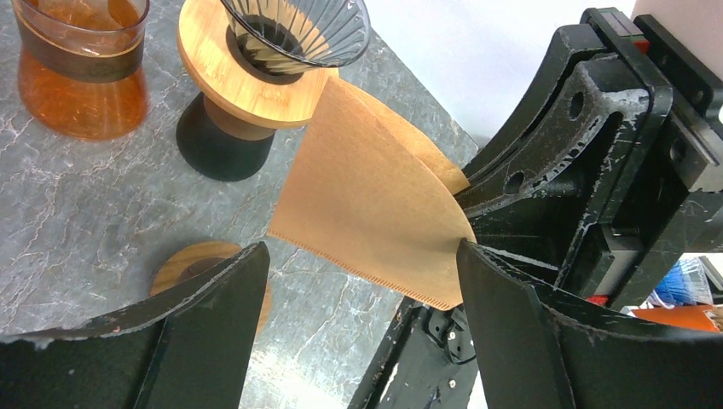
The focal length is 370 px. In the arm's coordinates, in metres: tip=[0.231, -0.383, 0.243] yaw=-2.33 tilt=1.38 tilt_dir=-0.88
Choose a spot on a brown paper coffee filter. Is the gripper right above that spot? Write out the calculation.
Brown paper coffee filter: pixel (370, 212)
Going straight down, the gripper lands at: (228, 325)
Offset right in the picture: about -0.002 m
Offset up in the picture: about 0.013 m
Picture right, in the arm's axes = (cos(yaw), sin(yaw)) = (cos(-2.33), sin(-2.33)) = (-0.688, -0.725)
Picture up, in the arm's axes = (-sin(yaw), cos(yaw)) = (0.725, -0.688)
Move = offset right * picture right + offset up * picture up = -0.002 * (-0.688, -0.725) + 0.013 * (0.725, -0.688) = (0.011, -0.007) m
Target = tip + move = (0.231, -0.383) + (0.011, -0.007) = (0.242, -0.390) m
Distance to move = sqrt(0.011^2 + (-0.007)^2) = 0.013 m
Lined up (within 0.02 m)? 0.013 < 0.02, so yes
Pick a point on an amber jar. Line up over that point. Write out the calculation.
Amber jar: pixel (81, 80)
Going straight down, the gripper lands at: (228, 325)
Offset right in the picture: about -0.145 m
Offset up in the picture: about 0.142 m
Picture right, in the arm's axes = (cos(yaw), sin(yaw)) = (cos(-2.33), sin(-2.33)) = (-0.688, -0.725)
Picture up, in the arm's axes = (-sin(yaw), cos(yaw)) = (0.725, -0.688)
Move = offset right * picture right + offset up * picture up = -0.145 * (-0.688, -0.725) + 0.142 * (0.725, -0.688) = (0.203, 0.007) m
Target = tip + move = (0.231, -0.383) + (0.203, 0.007) = (0.434, -0.376) m
Distance to move = sqrt(0.203^2 + 0.007^2) = 0.203 m
Already lined up (within 0.02 m)? 0.203 >= 0.02, so no
